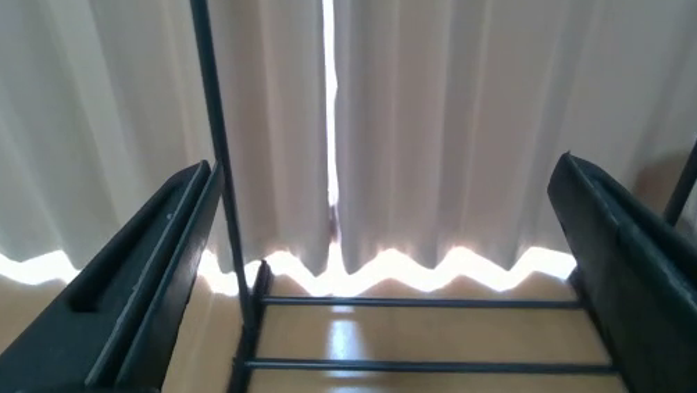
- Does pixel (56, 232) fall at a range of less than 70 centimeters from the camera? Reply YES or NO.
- NO
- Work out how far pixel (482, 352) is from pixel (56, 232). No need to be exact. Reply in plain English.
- approx 98 centimeters
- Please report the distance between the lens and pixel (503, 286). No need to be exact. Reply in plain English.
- About 105 centimeters from the camera.
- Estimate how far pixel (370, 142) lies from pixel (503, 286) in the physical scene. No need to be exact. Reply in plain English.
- 47 centimeters
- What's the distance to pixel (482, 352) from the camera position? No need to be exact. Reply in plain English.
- Roughly 91 centimeters from the viewpoint.
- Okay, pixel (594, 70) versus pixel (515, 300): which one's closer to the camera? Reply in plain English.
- Pixel (594, 70), by the look of it.
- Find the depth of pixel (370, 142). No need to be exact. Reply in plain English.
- I'd say 91 centimeters.
